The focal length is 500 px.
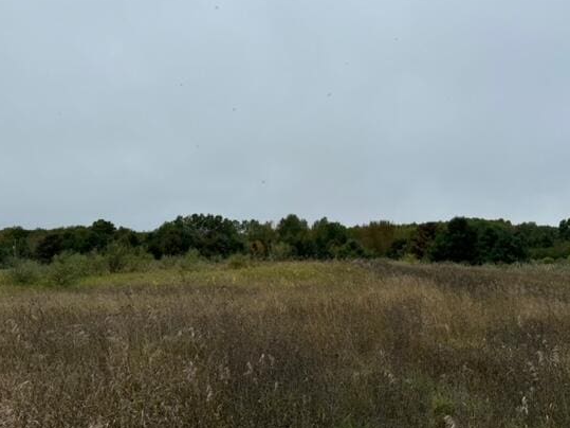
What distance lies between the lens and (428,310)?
7.45m

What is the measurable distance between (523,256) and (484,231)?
4.70 metres

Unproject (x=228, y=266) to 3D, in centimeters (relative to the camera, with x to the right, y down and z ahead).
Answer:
(-263, 248, 2332)

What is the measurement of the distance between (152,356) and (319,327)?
247 centimetres

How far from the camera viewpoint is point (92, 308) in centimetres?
793

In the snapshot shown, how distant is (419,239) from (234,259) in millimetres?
41212

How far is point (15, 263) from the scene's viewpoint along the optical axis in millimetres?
22722

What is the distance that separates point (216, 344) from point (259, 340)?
47 centimetres

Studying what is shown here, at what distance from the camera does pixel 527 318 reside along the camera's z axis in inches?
268

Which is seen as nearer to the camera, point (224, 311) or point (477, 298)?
point (224, 311)

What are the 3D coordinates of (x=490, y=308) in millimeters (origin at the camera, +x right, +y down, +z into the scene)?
(3231, 1493, 7659)

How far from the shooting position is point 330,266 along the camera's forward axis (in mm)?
19256

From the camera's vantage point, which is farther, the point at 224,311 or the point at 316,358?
the point at 224,311

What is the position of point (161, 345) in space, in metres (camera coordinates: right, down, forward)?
(-1.24, 1.33, 4.98)

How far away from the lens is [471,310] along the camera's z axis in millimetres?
7329

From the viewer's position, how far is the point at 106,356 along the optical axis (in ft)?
15.2

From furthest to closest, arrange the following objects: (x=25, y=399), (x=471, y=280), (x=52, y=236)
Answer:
(x=52, y=236) > (x=471, y=280) > (x=25, y=399)

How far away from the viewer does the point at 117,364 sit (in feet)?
13.9

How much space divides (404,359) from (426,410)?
54.2 inches

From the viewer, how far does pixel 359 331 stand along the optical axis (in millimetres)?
6183

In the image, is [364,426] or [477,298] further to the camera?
[477,298]

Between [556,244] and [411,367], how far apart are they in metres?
61.6

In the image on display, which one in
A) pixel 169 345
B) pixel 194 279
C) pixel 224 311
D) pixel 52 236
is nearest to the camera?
pixel 169 345
